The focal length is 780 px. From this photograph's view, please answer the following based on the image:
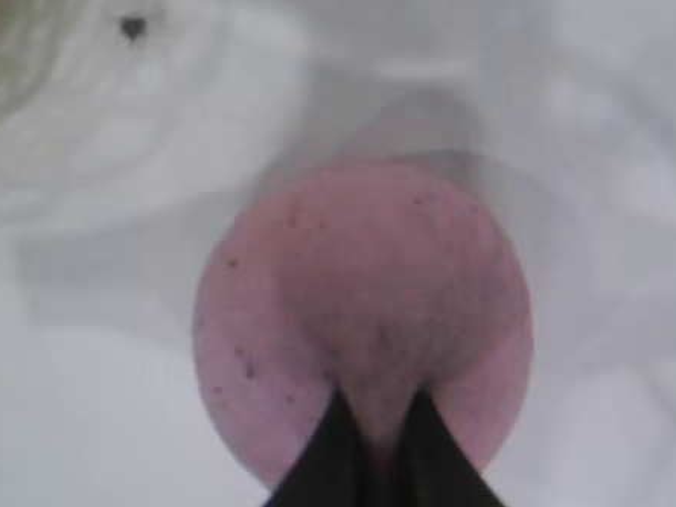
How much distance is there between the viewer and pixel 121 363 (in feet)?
0.589

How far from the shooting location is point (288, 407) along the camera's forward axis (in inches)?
4.87

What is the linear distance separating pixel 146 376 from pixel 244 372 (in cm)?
6.0

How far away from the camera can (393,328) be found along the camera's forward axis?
0.391 ft

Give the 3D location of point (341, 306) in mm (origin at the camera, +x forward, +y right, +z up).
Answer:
(121, 1, -8)

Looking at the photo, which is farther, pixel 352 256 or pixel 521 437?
pixel 521 437

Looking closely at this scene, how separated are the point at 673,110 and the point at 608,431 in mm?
75

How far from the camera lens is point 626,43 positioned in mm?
138

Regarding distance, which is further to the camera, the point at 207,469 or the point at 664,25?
the point at 207,469

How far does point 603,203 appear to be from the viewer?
0.152 metres

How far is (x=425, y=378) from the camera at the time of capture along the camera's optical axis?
0.120m

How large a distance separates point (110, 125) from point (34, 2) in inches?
0.96

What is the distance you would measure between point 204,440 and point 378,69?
9.9 centimetres

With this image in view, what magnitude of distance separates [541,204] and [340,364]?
58 millimetres

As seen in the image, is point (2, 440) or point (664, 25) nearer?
point (664, 25)

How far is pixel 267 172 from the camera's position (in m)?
0.153

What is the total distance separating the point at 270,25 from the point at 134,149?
0.036 m

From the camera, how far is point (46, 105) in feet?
0.495

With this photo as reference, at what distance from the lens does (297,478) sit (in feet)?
0.308

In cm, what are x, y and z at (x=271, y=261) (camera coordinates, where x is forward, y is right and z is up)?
(12.8, -1.1, -0.1)

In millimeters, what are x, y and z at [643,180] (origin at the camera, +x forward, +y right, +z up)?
(149, 59, 14)
